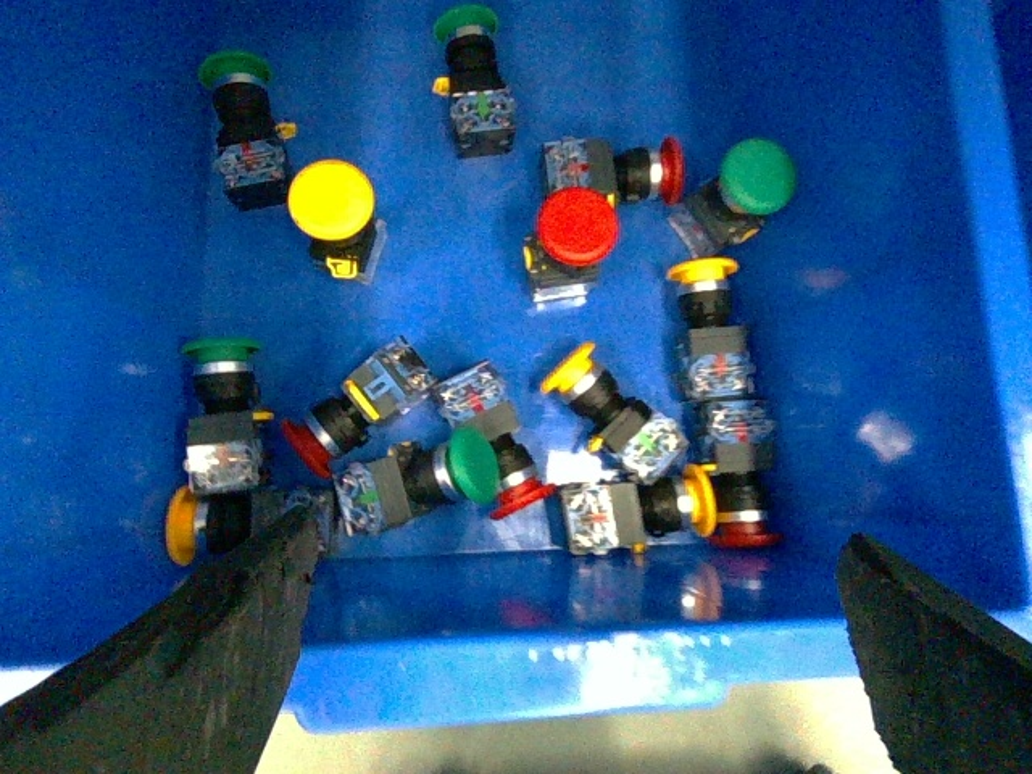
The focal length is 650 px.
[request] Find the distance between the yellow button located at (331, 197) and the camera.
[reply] about 29.2 centimeters
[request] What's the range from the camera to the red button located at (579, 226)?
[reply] about 29.7 centimeters
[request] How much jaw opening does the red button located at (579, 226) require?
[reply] about 3.8 centimeters
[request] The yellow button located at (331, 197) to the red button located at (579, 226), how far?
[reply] about 11.4 centimeters
